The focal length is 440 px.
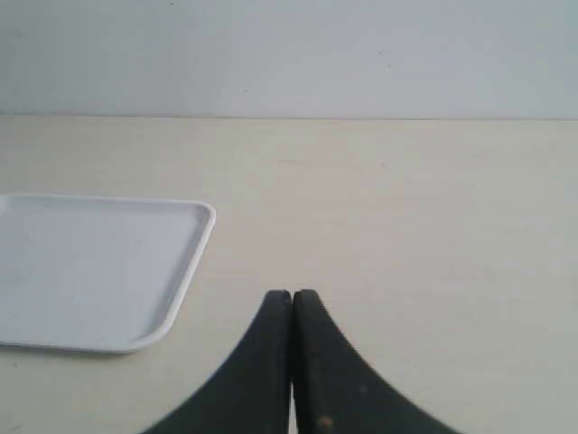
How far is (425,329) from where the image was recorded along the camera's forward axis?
0.34 meters

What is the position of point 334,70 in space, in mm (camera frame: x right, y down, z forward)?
(67, -186, 643)

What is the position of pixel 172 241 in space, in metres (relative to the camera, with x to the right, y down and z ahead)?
(-0.111, 0.041, 0.429)

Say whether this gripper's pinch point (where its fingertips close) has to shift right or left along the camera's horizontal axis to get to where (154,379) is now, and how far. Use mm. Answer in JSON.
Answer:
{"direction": "left", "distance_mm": 92}

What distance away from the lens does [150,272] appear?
1.289ft

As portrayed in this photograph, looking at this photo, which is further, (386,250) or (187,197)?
(187,197)

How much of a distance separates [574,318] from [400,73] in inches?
15.86

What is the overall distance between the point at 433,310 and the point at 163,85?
0.51 meters

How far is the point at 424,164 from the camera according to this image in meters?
0.55

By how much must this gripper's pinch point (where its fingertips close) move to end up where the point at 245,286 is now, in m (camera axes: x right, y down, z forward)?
(-0.038, 0.041, 0.259)

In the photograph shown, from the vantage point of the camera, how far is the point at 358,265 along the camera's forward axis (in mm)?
401

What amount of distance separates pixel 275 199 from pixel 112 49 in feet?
1.19

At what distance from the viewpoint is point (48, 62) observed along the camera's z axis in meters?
0.67

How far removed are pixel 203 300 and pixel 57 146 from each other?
381 millimetres

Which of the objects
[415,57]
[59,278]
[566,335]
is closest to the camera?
[566,335]

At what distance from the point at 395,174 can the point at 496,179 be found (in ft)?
0.38

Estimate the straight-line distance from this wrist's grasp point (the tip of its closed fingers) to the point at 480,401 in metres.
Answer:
0.23

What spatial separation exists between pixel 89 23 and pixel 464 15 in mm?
513

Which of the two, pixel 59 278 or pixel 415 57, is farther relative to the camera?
pixel 415 57

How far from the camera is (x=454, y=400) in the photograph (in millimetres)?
292

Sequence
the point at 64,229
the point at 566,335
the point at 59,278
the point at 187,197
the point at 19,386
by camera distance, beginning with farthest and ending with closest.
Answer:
the point at 187,197
the point at 64,229
the point at 59,278
the point at 566,335
the point at 19,386

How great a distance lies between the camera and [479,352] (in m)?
0.32

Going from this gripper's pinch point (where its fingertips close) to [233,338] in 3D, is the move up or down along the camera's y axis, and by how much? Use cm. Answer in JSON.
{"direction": "down", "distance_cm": 7.1}

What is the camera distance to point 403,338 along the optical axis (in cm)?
33.3

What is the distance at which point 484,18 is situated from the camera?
590 mm

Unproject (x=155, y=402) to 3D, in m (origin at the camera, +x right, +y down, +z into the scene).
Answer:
(-0.086, 0.132, 0.292)

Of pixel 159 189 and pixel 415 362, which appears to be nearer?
pixel 415 362
